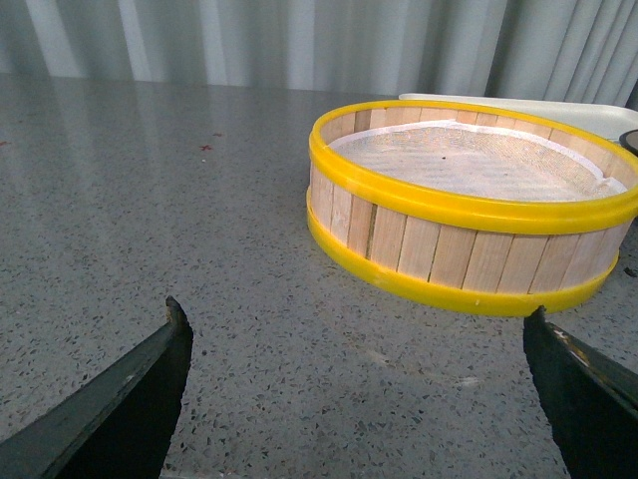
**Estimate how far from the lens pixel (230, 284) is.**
22.9cm

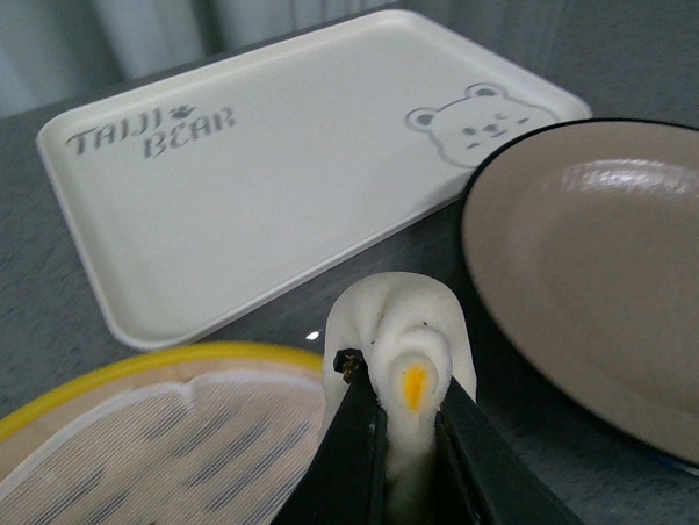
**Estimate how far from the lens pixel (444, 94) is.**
41.4cm

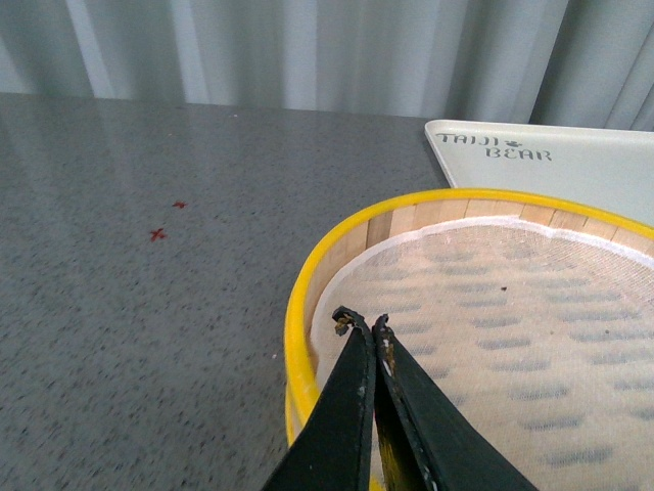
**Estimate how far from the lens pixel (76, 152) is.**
44.5cm

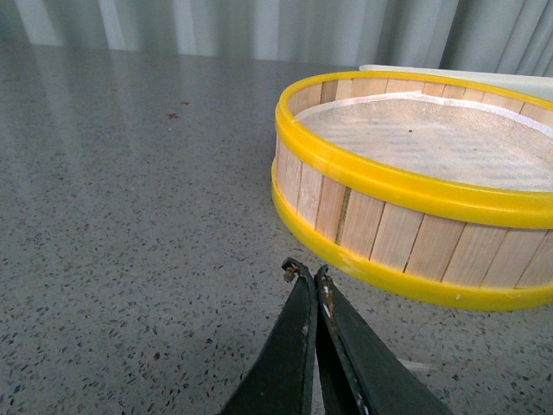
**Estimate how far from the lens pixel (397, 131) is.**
29.5cm

